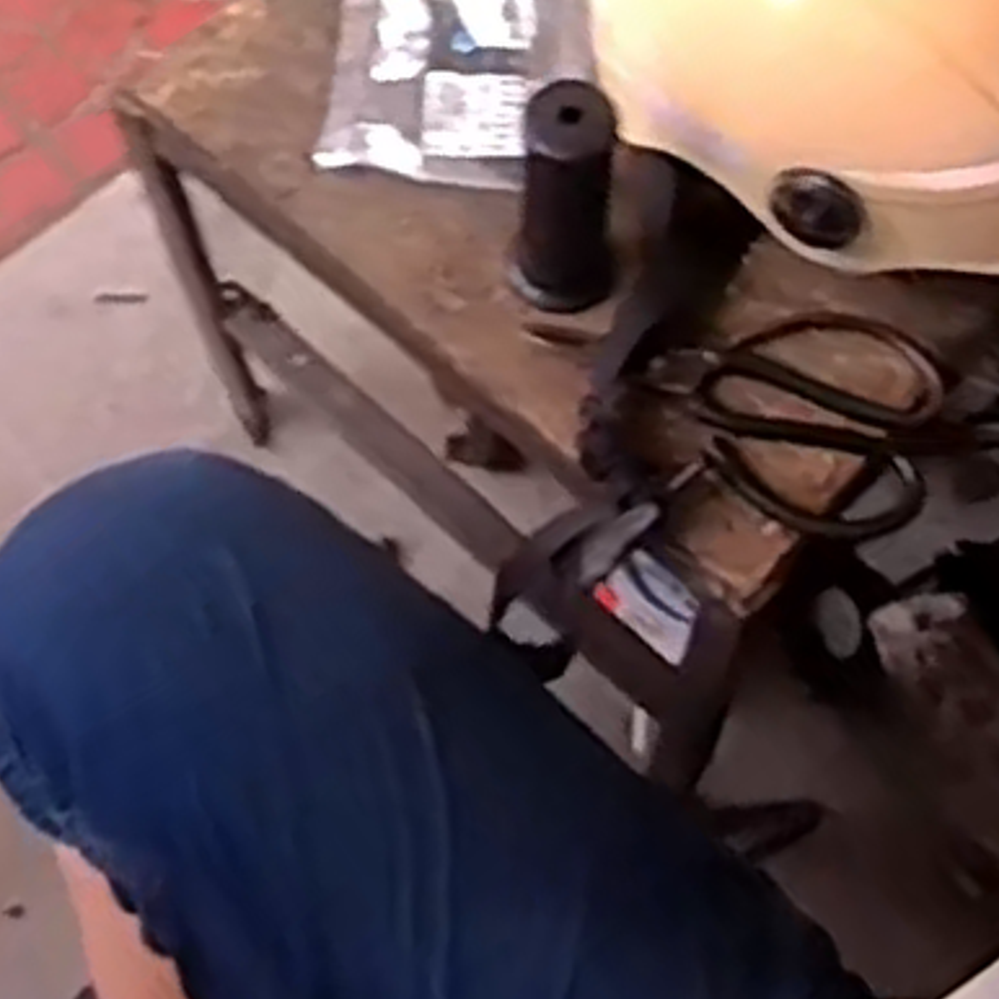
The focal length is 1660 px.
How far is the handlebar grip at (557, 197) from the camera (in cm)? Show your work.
Edges: (565, 78), (562, 315)
Physical span ≈ 9.0 cm
Span in pixels = √((565 - 562)² + (315 - 78)²) = 237 px
Depth = focal length · physical span / span in pixels = 1660 · 9.0 / 237 = 63.0 cm
